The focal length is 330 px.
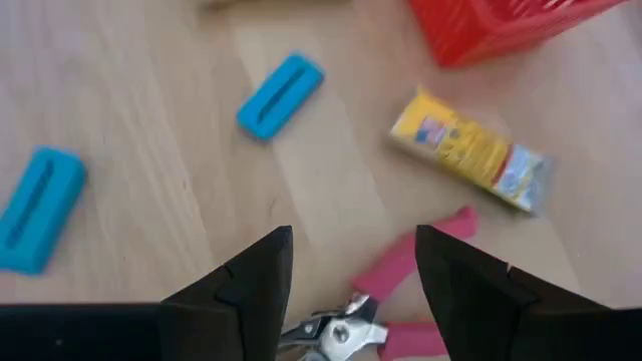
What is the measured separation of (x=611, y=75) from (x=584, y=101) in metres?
0.033

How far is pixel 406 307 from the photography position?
17.3cm

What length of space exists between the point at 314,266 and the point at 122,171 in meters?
0.112

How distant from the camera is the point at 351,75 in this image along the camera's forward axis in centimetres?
19.9

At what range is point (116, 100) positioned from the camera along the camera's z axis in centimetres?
17.6

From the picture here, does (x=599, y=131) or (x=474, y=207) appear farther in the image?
(x=599, y=131)

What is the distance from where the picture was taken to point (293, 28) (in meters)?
0.201

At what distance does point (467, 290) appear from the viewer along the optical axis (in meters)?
0.074

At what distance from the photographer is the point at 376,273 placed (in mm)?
163

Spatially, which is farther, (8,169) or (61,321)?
(8,169)

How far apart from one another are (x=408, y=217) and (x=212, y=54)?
14.8cm

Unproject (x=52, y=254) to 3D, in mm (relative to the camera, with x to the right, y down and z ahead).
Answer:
(-131, 35, 156)

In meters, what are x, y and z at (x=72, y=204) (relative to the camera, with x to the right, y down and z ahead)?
(-0.122, 0.011, 0.157)

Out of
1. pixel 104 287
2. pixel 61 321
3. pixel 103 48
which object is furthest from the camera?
pixel 103 48

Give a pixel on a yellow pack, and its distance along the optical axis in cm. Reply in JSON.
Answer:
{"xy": [470, 150], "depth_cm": 17.4}

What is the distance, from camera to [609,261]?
19.6 centimetres

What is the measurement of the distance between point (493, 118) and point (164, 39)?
206mm

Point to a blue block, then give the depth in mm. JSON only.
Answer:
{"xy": [282, 94], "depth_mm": 181}

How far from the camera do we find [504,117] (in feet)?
0.680
